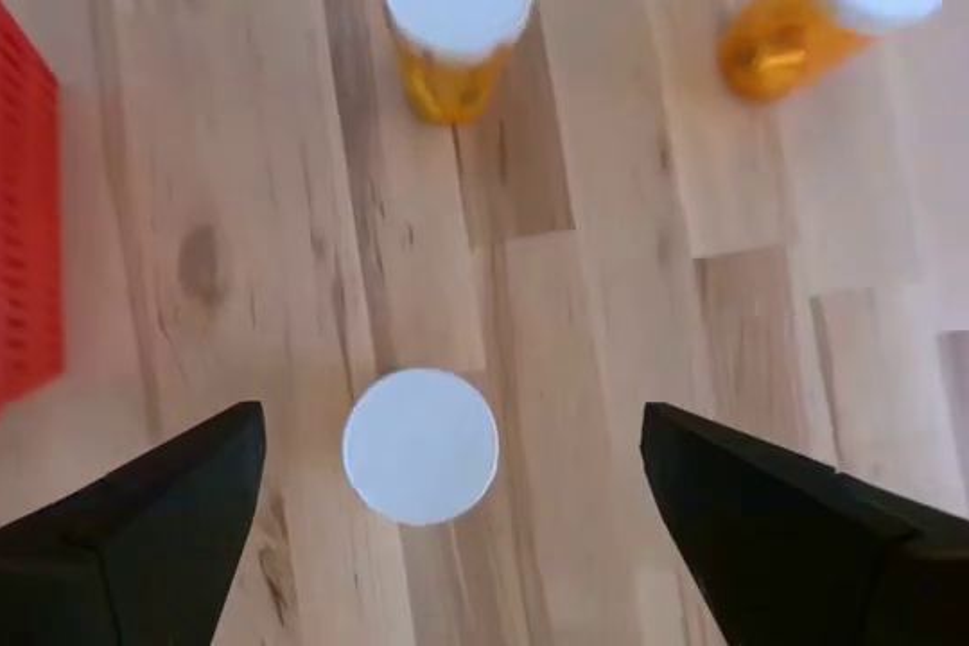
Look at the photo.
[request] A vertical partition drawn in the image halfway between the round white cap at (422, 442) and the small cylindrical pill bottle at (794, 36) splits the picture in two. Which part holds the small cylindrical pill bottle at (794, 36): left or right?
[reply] Right
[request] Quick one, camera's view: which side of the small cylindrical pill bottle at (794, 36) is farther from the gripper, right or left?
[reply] Right
